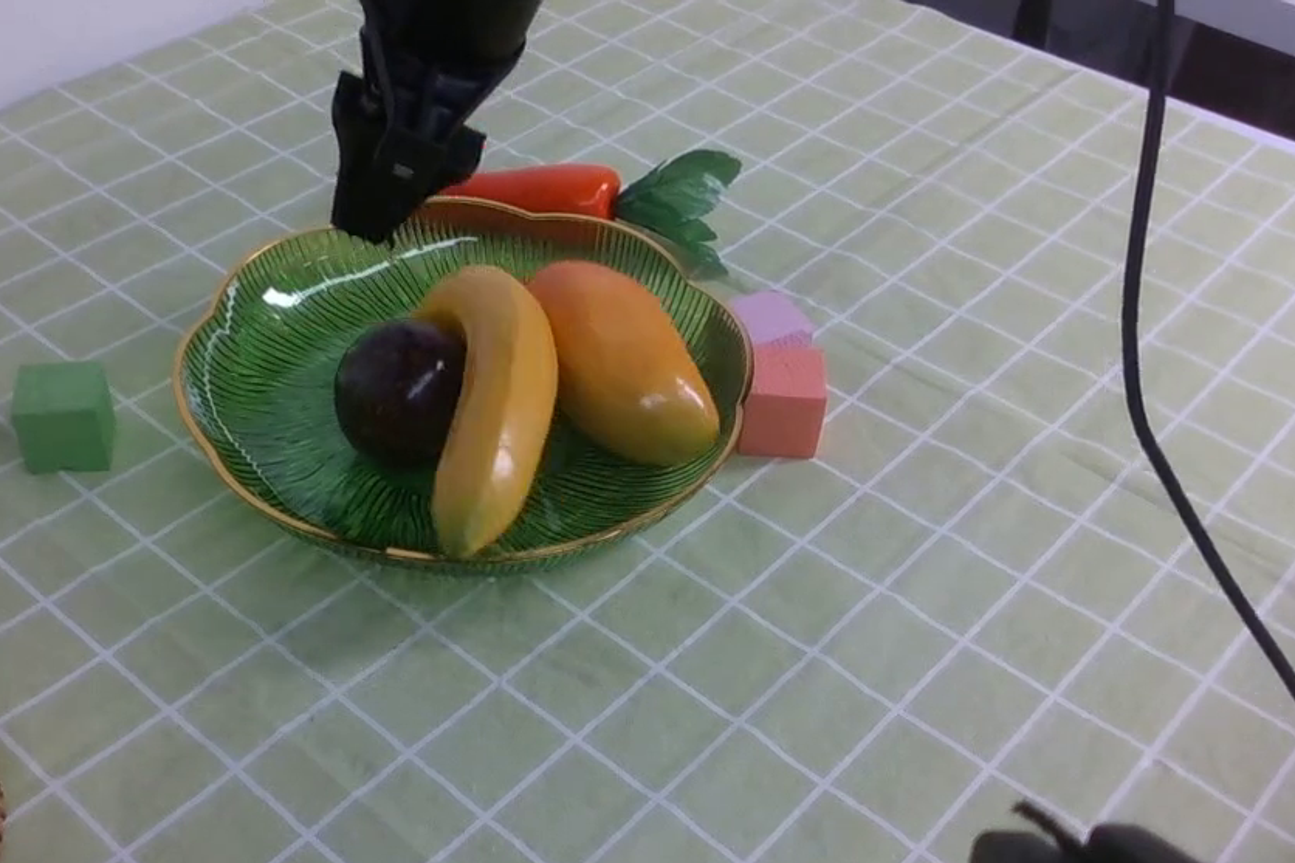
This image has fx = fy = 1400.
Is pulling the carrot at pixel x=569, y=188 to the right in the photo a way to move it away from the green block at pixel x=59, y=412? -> Yes
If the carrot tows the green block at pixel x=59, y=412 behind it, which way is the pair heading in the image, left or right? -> Right
